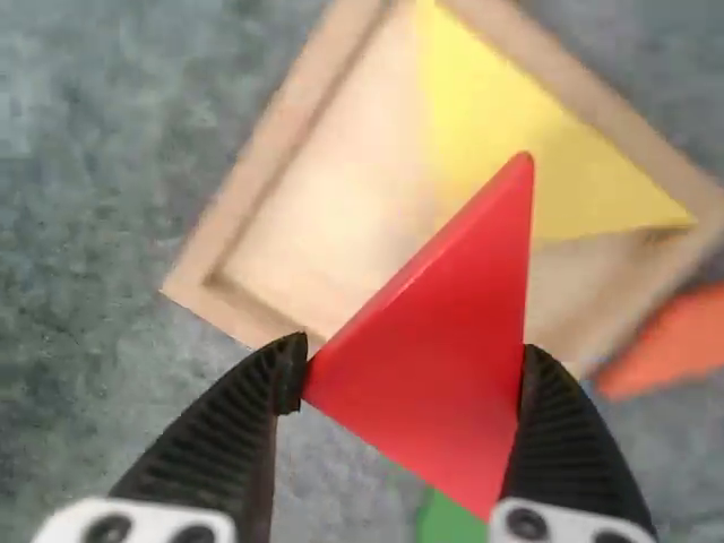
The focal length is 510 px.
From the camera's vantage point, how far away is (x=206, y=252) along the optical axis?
0.159 metres

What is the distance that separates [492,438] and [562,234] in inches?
2.60

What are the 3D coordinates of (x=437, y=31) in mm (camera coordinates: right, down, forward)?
(18, -66, 139)

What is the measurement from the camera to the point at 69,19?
145mm

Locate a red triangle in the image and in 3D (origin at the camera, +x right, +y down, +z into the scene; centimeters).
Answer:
(441,352), at (1.5, 1.8, 11.3)

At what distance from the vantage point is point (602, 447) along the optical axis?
0.295 ft

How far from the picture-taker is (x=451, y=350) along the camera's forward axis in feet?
0.370

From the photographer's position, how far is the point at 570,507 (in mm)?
77

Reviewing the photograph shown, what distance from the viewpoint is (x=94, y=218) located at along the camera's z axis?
16.2 centimetres

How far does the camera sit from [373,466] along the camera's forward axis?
193 mm

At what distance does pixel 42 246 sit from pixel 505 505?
0.525 feet

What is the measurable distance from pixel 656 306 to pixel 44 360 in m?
0.208

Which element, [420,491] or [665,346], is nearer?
[665,346]

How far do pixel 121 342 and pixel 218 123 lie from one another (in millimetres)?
82

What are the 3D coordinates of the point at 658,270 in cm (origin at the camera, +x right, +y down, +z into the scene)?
(8.8, 0.0, 15.7)

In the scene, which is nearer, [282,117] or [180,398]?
[282,117]

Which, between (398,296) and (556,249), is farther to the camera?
(556,249)

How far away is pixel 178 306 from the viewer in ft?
0.562

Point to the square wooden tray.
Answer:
(232, 242)

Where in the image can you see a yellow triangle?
(487, 125)
